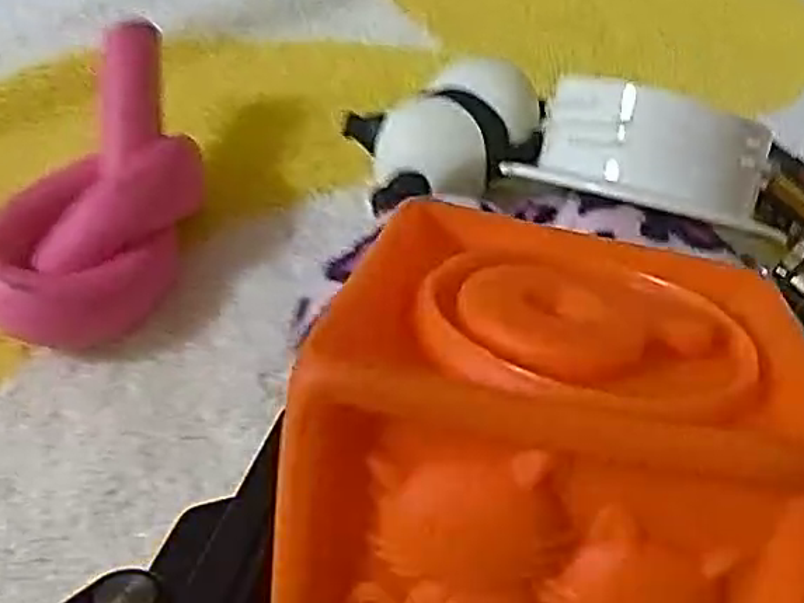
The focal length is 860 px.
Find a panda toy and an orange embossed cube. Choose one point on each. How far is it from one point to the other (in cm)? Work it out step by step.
Panda toy: pixel (444, 142), depth ≈ 19.7 cm
Orange embossed cube: pixel (577, 477), depth ≈ 7.0 cm
Offset across the image ≈ 4.3 cm
Depth offset = 19.7 − 7.0 = 12.7 cm
Distance = √(offset across the image² + depth offset²) = √(4.3² + 12.7²) = 13.4 cm
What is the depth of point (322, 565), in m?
0.07
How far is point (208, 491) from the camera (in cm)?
15.5
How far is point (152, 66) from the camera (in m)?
0.19
